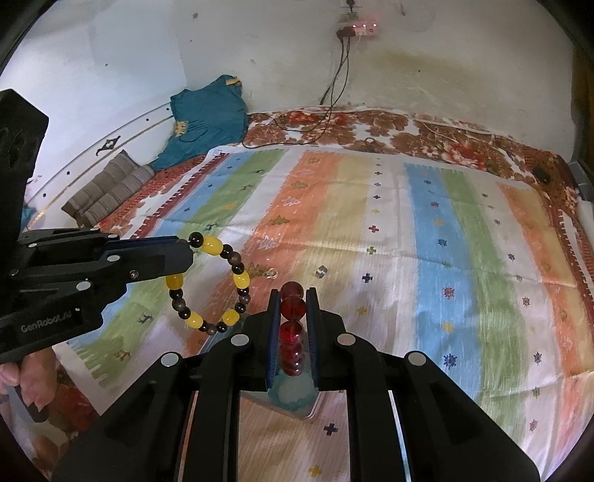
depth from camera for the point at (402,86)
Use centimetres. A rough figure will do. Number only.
71
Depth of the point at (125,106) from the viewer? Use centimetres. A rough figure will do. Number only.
71
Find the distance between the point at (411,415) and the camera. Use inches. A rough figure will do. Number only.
2
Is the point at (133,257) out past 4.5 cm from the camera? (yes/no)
Yes.
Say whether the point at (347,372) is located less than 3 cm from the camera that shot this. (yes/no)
No.
